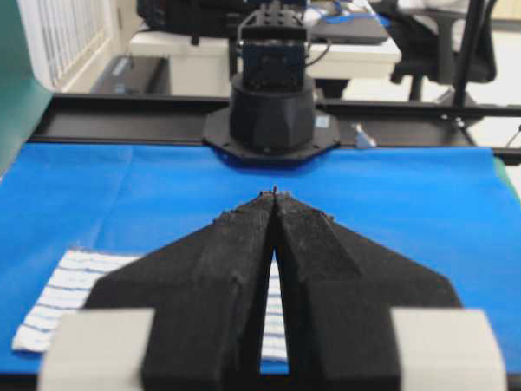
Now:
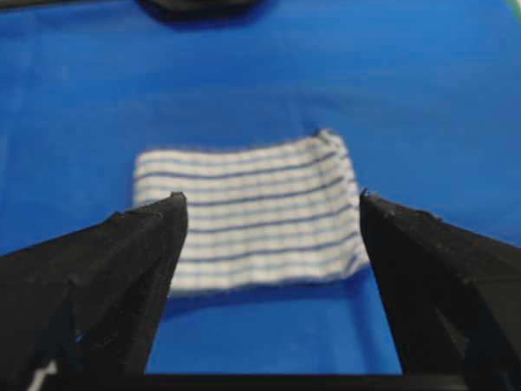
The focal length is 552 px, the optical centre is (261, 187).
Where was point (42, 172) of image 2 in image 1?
hidden
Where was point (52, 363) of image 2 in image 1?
on the gripper
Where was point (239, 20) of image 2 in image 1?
[291, 171]
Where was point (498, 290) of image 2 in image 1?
on the gripper
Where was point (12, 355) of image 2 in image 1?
on the gripper
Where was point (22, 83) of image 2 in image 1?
[115, 192]
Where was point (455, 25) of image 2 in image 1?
[461, 195]
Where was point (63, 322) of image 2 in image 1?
on the gripper
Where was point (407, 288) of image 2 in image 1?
on the gripper
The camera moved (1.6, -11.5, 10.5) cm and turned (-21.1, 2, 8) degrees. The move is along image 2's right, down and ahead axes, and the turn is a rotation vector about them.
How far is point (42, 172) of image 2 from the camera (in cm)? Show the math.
In image 1: hidden, so can't triangulate
Depth ≈ 48.7 cm
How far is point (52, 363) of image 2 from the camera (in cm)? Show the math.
In image 1: it moves with the camera, so can't triangulate
Depth ≈ 8.7 cm
